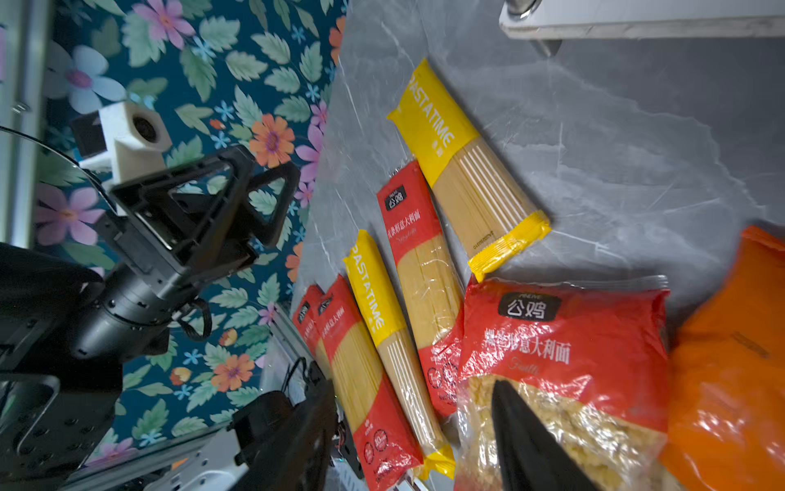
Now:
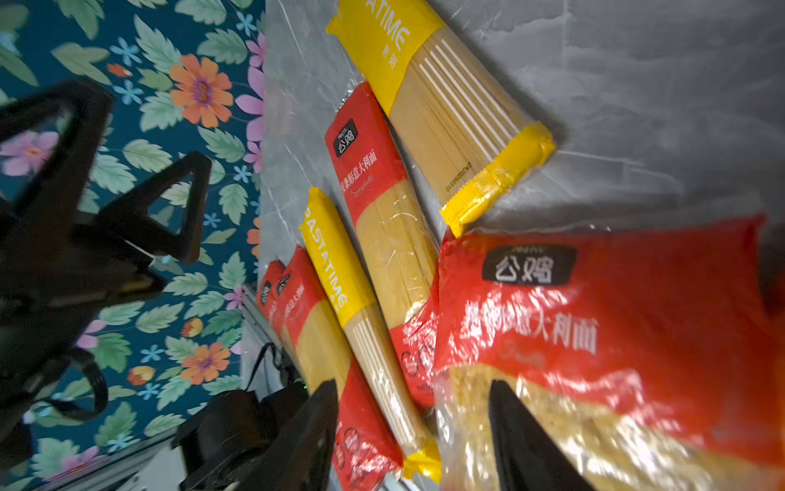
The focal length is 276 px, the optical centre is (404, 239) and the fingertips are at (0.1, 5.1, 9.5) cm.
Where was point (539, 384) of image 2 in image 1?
[534, 386]
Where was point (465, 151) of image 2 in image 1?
[489, 222]
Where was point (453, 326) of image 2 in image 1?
[475, 346]
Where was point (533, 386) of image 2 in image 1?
[530, 387]
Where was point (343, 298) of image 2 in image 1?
[380, 322]
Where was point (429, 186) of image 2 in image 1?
[459, 242]
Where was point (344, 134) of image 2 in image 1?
[395, 194]
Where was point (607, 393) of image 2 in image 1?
[574, 390]
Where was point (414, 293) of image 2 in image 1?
[442, 321]
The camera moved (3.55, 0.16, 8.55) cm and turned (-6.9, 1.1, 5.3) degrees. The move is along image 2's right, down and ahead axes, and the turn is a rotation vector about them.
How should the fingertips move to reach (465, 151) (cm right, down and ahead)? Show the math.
In image 1: (489, 222)
Lens distortion: small, but non-square pixels can throw off triangulation
Estimated depth ≈ 20.2 cm
Right of the camera ≈ 4.4 cm
Down from the camera ≈ -6.0 cm
Offset = (right, down, depth) − fingertips = (4.4, -6.0, 20.2) − (0.1, 5.1, 9.5) = (4.3, -11.1, 10.7) cm
Between the fingers? no
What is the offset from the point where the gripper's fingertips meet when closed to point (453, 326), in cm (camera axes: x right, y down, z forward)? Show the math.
In image 1: (475, 346)
Lens distortion: small, but non-square pixels can throw off triangulation
Estimated depth ≈ 18.4 cm
Right of the camera ≈ 3.3 cm
Down from the camera ≈ 5.4 cm
Offset = (right, down, depth) − fingertips = (3.3, 5.4, 18.4) − (0.1, 5.1, 9.5) = (3.2, 0.3, 8.9) cm
Between the fingers? no
